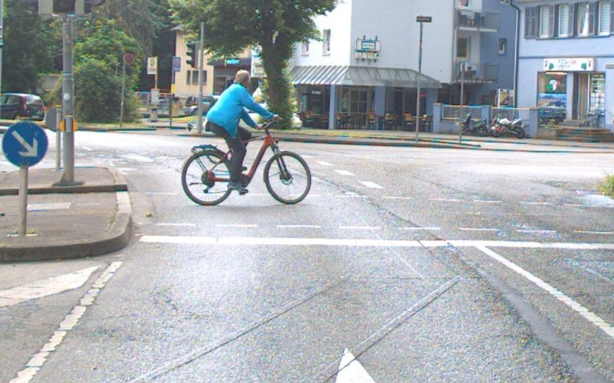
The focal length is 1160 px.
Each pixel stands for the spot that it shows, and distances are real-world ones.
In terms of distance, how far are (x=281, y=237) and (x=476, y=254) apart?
2.29 meters

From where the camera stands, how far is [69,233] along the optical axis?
11.6m

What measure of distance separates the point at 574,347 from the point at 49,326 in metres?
3.39

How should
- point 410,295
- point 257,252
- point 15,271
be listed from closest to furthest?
1. point 410,295
2. point 15,271
3. point 257,252

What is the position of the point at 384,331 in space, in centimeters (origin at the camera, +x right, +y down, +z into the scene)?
(51, 88, 770)

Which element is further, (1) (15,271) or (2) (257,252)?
(2) (257,252)

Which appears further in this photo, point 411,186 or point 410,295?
point 411,186

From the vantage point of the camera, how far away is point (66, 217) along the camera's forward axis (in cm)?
1306

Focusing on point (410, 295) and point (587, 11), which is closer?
point (410, 295)

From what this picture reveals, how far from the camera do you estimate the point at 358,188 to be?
19.1 m

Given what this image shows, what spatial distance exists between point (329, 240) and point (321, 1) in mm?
33860

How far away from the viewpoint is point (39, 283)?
31.2 feet

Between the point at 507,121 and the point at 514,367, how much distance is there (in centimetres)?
4938

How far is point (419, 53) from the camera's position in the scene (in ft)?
213

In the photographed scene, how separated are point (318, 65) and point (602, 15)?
1794cm

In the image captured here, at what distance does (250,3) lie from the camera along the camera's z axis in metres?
44.0

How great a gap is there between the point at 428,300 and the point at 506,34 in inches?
2397

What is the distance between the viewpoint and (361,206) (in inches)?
632

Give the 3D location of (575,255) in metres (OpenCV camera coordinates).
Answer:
(2.68, 0.62, 11.45)

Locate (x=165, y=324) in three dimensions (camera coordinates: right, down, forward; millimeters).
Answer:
(-931, 839, 7957)

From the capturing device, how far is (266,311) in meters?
8.44

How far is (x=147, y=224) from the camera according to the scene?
13455mm

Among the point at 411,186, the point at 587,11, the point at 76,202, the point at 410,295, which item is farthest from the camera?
the point at 587,11
